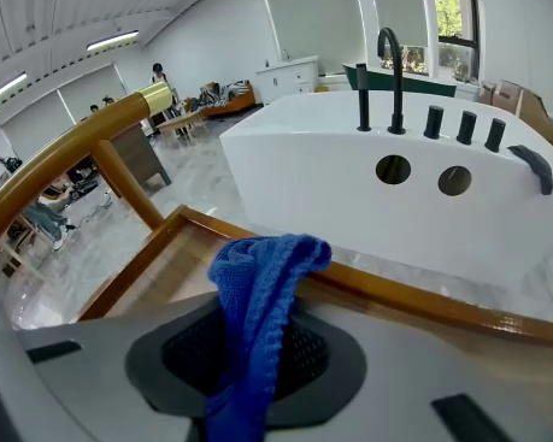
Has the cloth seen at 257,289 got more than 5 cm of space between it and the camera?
yes
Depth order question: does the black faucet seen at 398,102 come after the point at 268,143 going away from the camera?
no
